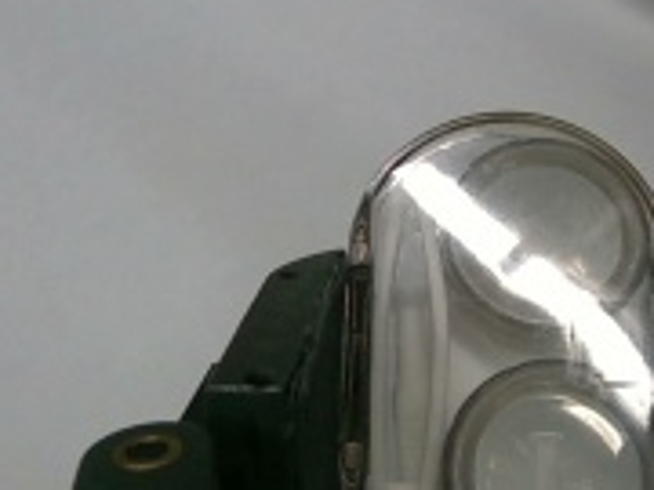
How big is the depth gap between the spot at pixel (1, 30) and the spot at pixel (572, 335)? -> ~0.139 meters.
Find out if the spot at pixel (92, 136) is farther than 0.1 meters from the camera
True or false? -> True.
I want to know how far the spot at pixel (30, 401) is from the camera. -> ~0.162 meters.
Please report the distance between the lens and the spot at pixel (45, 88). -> ~0.208 meters.
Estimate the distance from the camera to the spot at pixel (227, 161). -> ~0.187 meters.
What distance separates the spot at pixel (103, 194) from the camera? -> ~0.187 meters.
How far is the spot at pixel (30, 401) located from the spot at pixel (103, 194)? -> ~0.049 meters.
